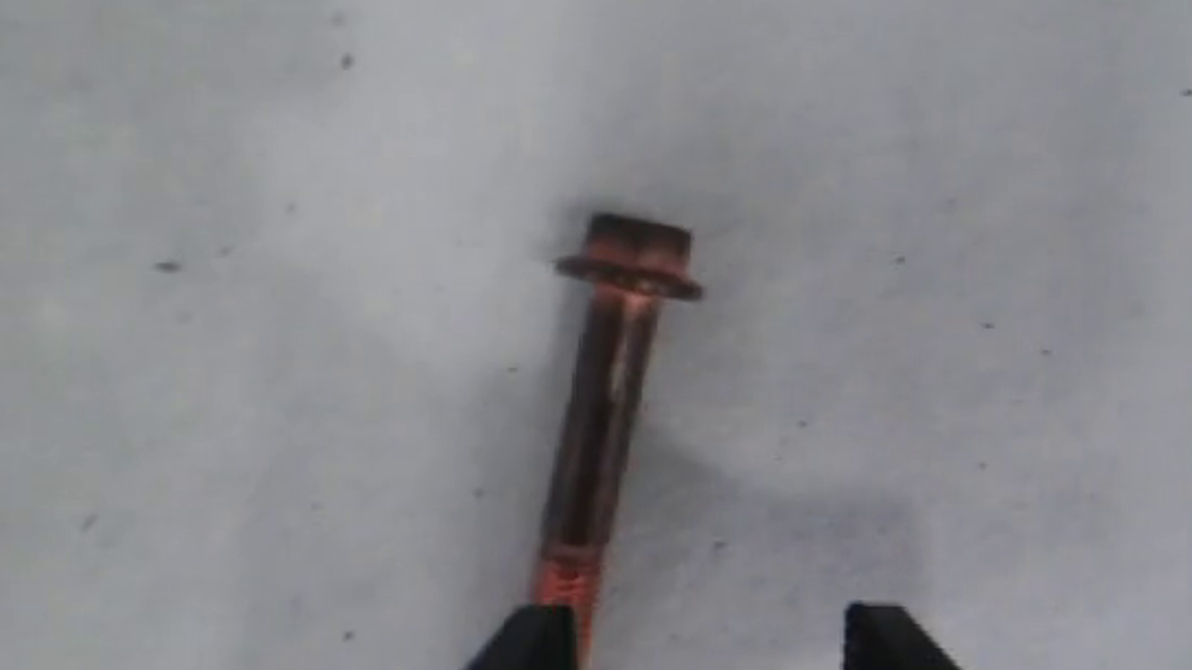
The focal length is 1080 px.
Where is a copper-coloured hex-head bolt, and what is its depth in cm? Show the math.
Pixel: (632, 261)
Edges: (532, 587), (647, 221)
Size in pixels = √((647 - 532)² + (587 - 221)²) = 384 px
Actual size ≈ 5.4 cm
Depth = focal length × actual size / size in pixels = 1080 × 5.4 / 384 = 15.2 cm
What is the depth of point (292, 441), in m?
0.154
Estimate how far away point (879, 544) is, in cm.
16.4
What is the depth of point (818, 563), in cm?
16.3
